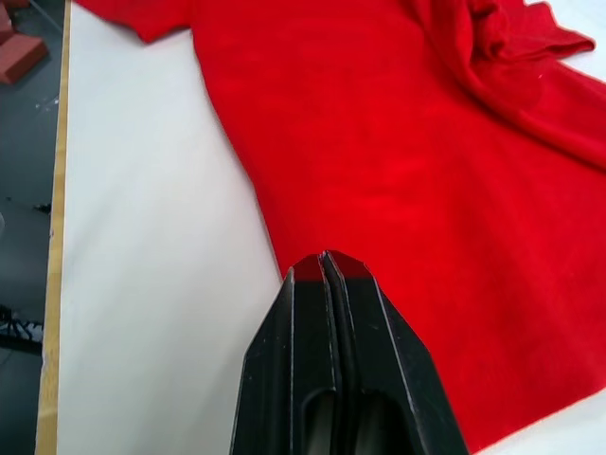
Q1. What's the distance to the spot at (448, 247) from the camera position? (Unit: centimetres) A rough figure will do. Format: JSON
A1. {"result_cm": 15}

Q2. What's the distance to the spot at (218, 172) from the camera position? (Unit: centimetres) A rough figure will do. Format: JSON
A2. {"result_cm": 17}

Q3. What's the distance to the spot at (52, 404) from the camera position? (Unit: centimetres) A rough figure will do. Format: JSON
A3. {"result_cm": 12}

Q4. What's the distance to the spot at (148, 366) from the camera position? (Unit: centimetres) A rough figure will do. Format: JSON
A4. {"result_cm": 12}

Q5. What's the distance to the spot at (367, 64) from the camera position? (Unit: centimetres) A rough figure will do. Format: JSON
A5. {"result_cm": 23}

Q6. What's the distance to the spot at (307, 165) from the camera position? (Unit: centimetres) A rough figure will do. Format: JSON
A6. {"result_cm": 18}

